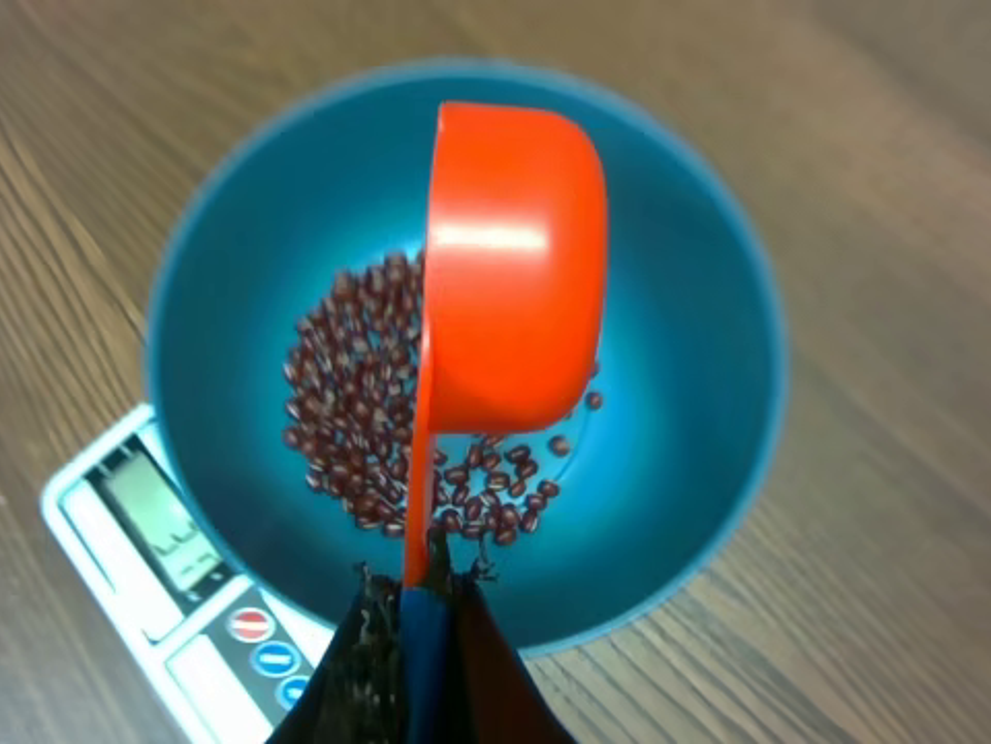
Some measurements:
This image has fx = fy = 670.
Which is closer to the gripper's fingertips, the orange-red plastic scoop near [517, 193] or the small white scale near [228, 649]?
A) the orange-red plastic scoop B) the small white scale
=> A
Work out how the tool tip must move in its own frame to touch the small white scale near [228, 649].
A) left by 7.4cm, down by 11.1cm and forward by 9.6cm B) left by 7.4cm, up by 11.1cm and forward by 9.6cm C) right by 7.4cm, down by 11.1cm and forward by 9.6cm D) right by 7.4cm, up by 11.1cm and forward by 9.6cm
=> A
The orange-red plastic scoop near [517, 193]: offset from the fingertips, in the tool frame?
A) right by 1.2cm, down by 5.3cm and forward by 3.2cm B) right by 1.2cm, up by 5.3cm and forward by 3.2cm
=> B
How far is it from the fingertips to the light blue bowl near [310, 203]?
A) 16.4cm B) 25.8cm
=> A
